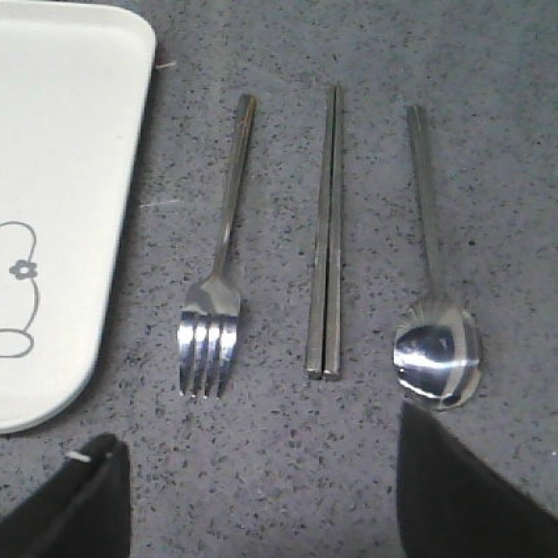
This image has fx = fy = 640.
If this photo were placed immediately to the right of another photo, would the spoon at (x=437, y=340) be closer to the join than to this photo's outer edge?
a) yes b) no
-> b)
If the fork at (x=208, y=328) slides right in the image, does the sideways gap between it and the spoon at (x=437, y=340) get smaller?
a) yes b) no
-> a)
